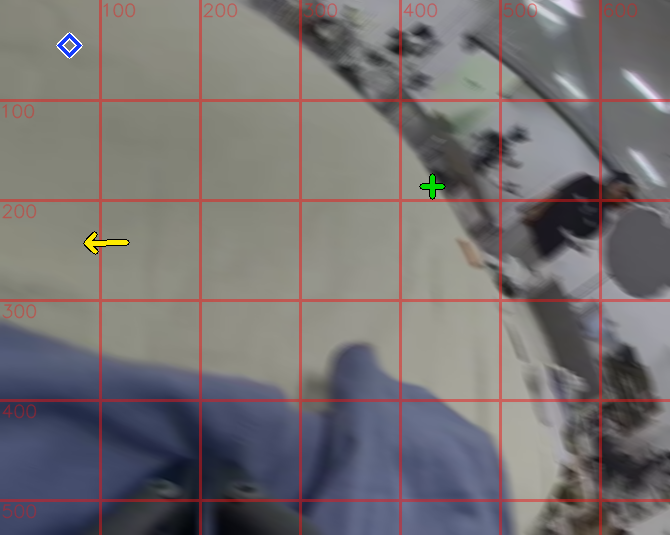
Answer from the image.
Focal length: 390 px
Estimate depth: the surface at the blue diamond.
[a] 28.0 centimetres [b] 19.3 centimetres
b
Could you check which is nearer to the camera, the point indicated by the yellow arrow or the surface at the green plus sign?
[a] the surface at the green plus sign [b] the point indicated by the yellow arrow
b
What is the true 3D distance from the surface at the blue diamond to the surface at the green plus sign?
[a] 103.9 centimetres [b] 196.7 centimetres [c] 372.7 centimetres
a
